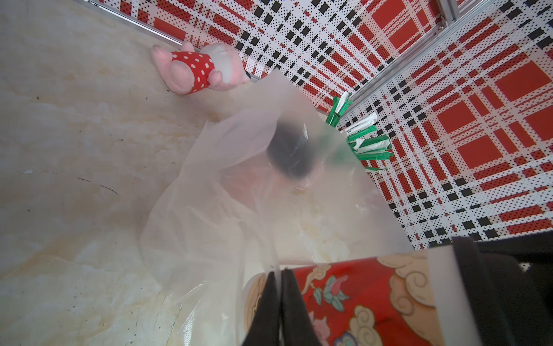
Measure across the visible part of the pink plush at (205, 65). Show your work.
Real size ≈ 16.8 cm
Opposite edges: (158, 70), (242, 62)
Apparent size = √((242 − 158)² + (70 − 62)²) = 84 px
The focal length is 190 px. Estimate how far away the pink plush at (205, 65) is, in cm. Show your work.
Depth = focal length × real size ÷ apparent size = 190 × 16.8 ÷ 84 = 38.0 cm
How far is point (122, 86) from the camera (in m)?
0.333
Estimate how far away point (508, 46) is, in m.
0.511
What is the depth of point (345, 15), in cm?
53.7
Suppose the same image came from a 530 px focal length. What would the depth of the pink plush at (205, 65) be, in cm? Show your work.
Depth = focal length × real size ÷ apparent size = 530 × 16.8 ÷ 84 = 106.0 cm
